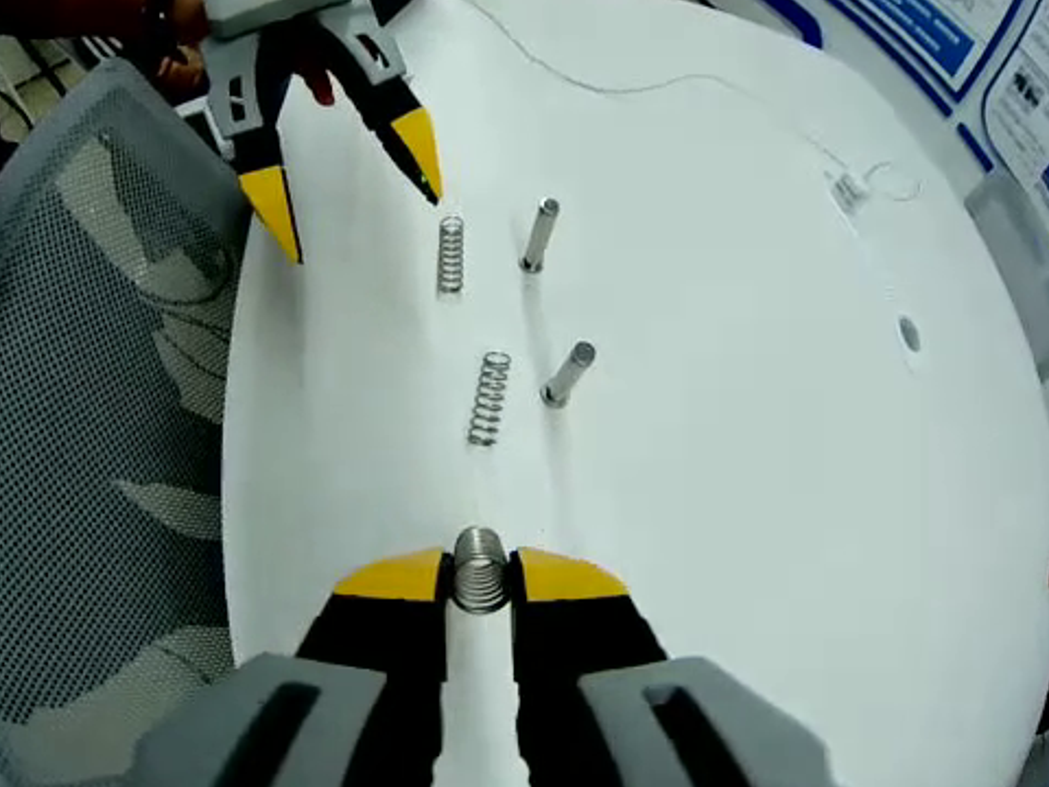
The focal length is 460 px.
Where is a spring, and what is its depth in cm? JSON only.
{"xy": [490, 394], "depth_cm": 25.6}
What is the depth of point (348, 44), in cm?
19.2
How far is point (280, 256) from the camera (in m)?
0.29
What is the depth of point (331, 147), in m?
0.34
